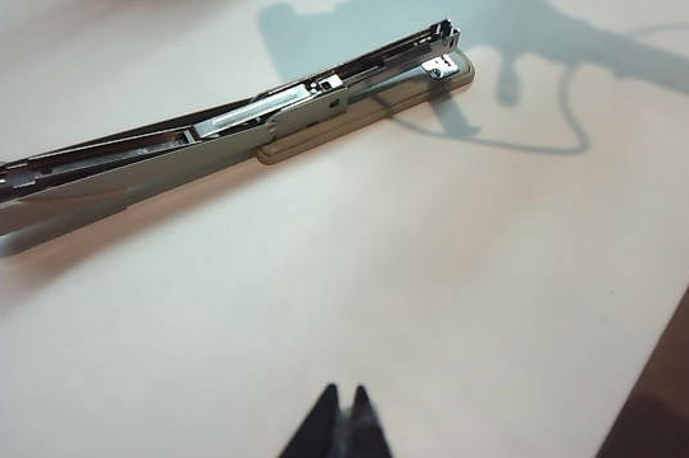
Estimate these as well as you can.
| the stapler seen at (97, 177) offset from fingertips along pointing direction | 0.171 m |
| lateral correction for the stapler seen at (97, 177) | left |
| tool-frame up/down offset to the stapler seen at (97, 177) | 0.053 m down |
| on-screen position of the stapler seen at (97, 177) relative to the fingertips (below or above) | above |
